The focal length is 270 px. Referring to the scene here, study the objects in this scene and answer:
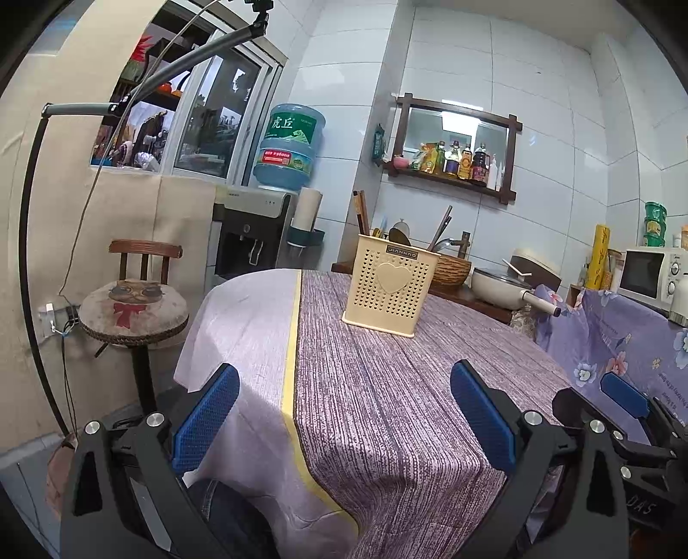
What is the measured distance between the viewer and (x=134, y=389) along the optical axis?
670 mm

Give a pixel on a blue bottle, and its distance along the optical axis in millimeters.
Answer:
(290, 146), 948 millimeters

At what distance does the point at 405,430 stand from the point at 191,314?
110.2 centimetres

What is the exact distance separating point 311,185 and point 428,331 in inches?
37.08

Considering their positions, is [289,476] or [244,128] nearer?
[289,476]

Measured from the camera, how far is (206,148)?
0.921 m

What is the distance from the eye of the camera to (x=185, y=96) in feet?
2.157

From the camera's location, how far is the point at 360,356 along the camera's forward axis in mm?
343

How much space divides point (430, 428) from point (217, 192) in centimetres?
115.0

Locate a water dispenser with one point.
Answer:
(253,232)

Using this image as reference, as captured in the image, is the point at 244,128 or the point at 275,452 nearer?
the point at 275,452

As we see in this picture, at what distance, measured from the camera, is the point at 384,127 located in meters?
1.233

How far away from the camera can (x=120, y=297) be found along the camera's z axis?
0.495m

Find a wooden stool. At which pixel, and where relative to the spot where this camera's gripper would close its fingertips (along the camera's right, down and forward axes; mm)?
[133,310], offset (-492, 16, 338)

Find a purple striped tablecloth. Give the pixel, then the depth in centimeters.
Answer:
[386,409], 24.2 centimeters

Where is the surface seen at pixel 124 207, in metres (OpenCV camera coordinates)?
(-0.723, -0.267, 0.607)

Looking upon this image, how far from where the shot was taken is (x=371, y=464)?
0.590 feet

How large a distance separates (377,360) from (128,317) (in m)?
0.526

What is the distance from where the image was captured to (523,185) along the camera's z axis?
115.4cm

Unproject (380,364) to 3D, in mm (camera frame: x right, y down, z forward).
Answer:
(46, 99, 331)

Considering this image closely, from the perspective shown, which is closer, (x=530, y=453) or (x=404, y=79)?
(x=530, y=453)
